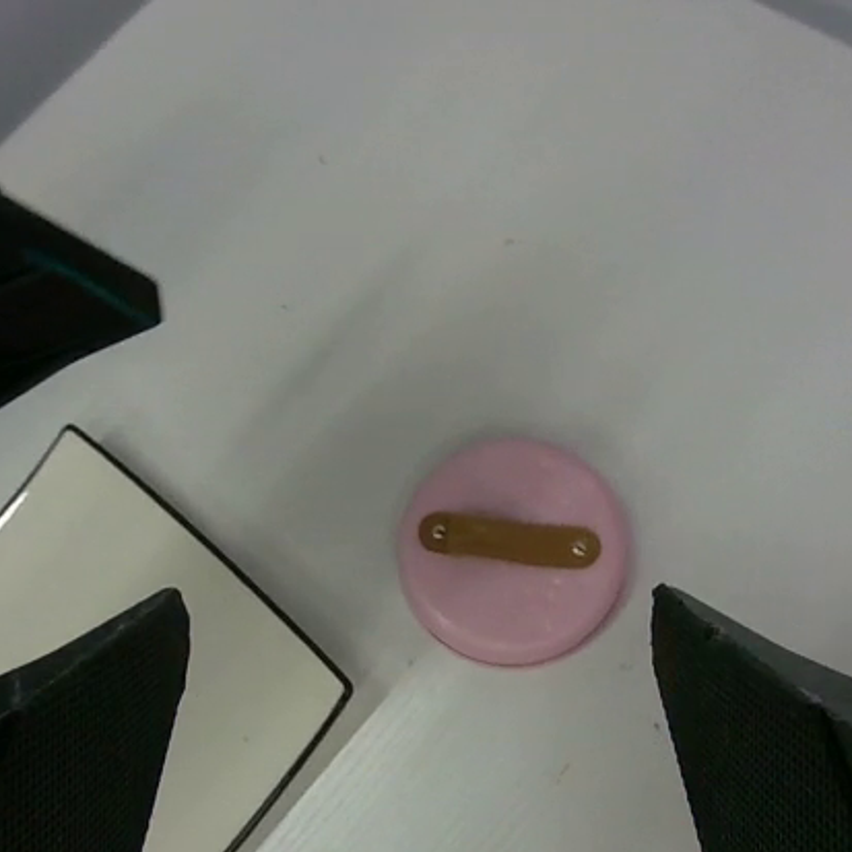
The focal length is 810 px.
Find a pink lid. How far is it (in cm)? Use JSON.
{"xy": [512, 549], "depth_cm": 35.8}
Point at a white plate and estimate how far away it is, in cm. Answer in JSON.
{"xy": [27, 588], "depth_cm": 41.4}
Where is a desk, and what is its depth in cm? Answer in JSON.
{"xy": [801, 248], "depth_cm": 40.9}
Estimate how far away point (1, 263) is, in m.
0.170
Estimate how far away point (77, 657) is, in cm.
10.9
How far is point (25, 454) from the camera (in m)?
0.451
